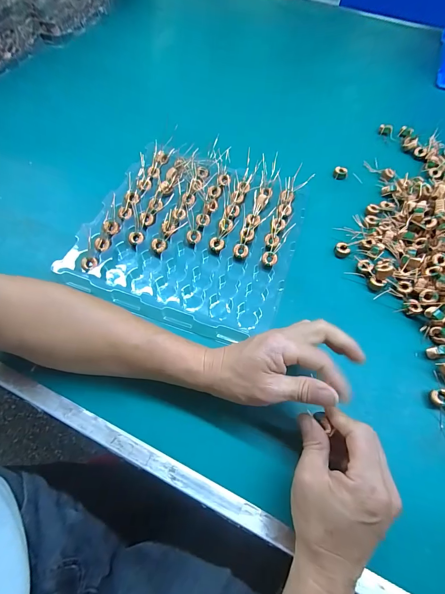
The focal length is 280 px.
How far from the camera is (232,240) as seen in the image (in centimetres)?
40.3

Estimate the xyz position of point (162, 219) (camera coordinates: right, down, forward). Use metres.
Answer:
(-0.086, -0.113, 0.413)

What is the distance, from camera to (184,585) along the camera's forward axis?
0.307 meters

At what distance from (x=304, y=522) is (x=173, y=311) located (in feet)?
0.787

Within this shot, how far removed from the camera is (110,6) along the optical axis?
748 millimetres

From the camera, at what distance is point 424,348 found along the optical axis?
0.356m

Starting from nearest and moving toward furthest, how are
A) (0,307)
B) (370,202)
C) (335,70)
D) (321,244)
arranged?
1. (0,307)
2. (321,244)
3. (370,202)
4. (335,70)

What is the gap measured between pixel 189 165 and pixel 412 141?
41.4cm

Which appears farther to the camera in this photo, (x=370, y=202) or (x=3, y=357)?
(x=370, y=202)

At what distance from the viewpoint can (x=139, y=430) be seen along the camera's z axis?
0.971ft

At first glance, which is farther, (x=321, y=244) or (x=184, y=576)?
(x=321, y=244)

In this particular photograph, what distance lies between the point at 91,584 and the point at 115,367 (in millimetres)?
275

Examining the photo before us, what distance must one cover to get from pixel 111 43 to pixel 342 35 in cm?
62.2

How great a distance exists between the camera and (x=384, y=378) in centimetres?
34.0

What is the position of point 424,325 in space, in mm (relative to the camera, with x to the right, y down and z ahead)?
(259, 37, 365)

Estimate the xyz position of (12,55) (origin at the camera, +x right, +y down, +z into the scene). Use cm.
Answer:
(-45.0, -51.6, 61.0)

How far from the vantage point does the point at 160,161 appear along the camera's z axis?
474 millimetres

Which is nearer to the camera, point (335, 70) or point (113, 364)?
point (113, 364)

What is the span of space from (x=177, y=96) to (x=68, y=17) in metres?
0.371

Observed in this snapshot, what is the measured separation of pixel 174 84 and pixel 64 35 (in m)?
0.371

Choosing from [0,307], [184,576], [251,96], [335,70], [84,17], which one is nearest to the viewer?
[0,307]

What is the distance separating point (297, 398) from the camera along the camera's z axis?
258mm

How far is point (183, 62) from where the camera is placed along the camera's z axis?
92.7cm
